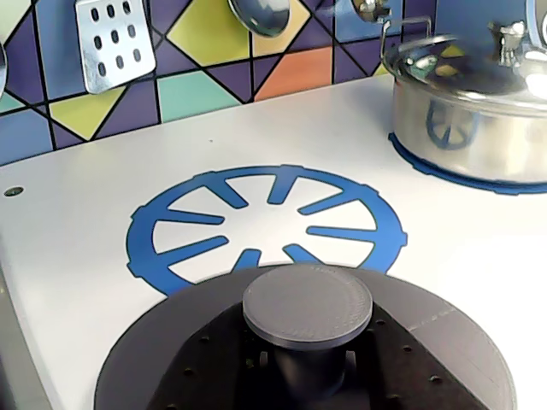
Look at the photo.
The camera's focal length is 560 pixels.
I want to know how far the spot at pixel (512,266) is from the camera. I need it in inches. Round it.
around 7 inches

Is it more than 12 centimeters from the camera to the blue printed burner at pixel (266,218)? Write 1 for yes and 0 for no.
1

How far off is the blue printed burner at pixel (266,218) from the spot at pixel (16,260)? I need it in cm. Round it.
around 9 centimeters

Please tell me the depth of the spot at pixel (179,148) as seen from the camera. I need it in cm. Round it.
around 28 centimeters

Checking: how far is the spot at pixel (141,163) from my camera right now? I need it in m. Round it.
around 0.26 meters

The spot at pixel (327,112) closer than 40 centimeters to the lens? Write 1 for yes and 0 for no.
1

